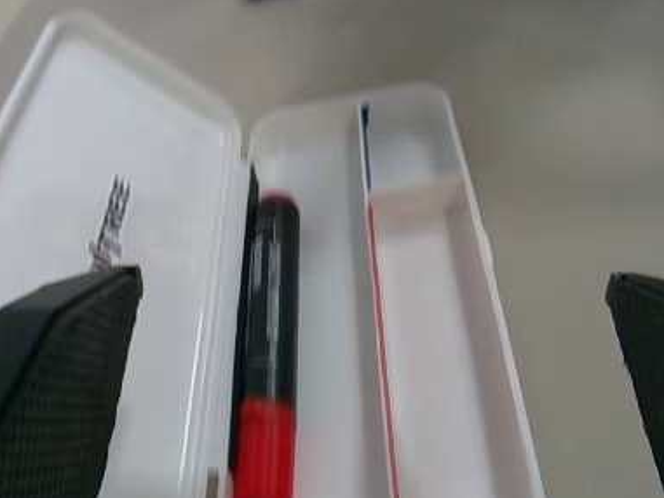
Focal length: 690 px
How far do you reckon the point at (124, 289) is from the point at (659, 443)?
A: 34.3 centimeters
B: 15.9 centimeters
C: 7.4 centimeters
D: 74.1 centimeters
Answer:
C
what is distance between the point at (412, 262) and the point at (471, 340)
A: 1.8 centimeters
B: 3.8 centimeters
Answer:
B
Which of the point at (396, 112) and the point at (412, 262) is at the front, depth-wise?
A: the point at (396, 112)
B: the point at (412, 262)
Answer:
B
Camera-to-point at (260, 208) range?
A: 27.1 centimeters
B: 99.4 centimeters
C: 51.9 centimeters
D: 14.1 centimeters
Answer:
A
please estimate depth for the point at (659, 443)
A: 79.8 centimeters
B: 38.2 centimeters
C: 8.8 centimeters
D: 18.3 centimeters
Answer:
C
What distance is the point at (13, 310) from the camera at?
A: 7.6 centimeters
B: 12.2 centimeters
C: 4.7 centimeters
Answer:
A
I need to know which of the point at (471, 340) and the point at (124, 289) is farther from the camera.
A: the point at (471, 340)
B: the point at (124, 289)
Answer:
A
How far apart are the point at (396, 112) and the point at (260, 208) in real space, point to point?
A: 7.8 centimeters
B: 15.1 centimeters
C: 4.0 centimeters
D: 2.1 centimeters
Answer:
A
